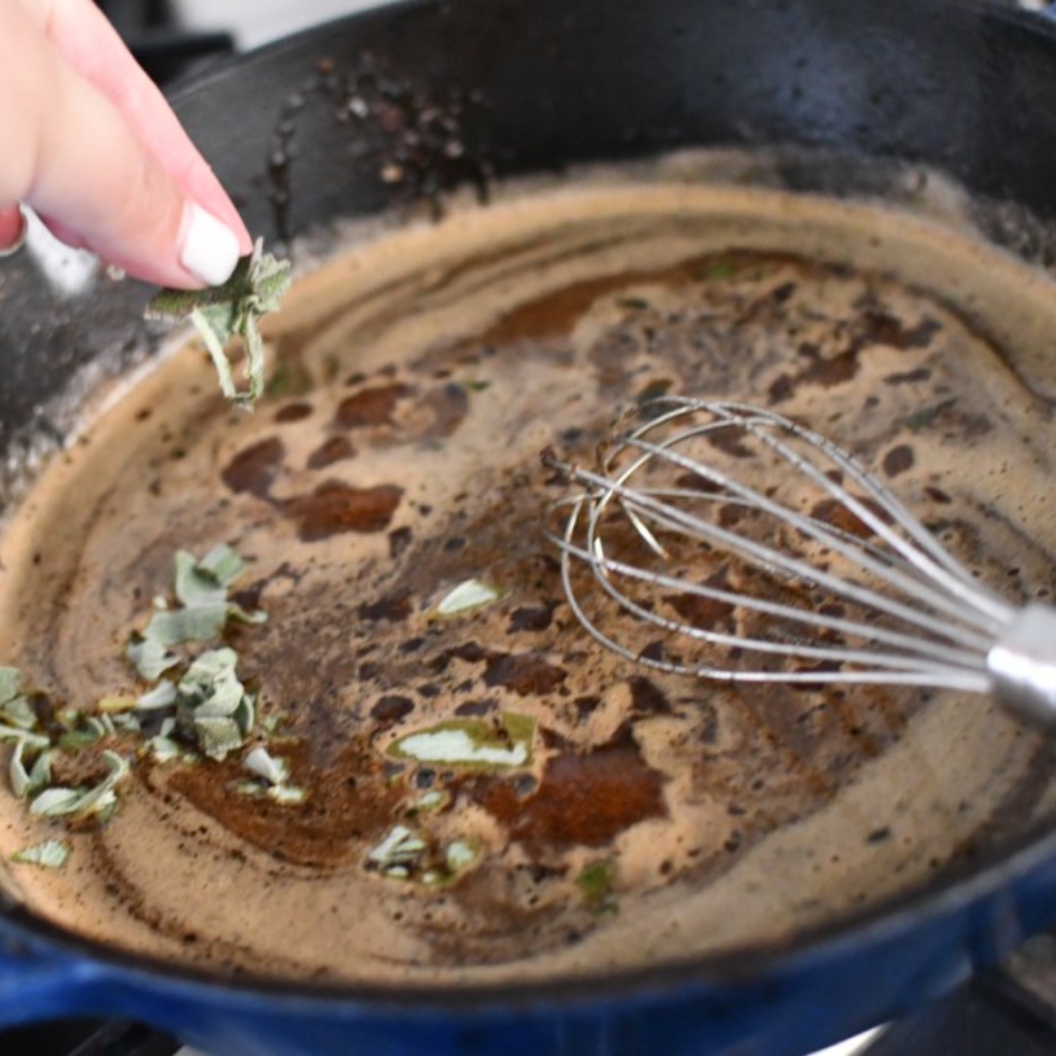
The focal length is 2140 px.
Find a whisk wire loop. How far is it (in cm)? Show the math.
Position in the image: (767, 606)
Edge pixels: (554, 540), (985, 679)
Size in pixels = sqrt((985 - 554)^2 + (679 - 540)^2) = 453 px
Actual size ≈ 9.1 cm
Distance from the camera = focal length * actual size / size in pixels = 2140 * 9.1 / 453 = 43.0 cm
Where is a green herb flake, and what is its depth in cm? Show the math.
Position in the image: (231, 317)
Edge pixels: (223, 395), (258, 240)
Size in pixels = sqrt((258 - 223)^2 + (395 - 240)^2) = 159 px
Actual size ≈ 3.5 cm
Distance from the camera = focal length * actual size / size in pixels = 2140 * 3.5 / 159 = 47.1 cm
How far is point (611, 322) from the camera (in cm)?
54.7
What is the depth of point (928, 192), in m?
0.551
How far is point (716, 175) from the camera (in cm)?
58.0
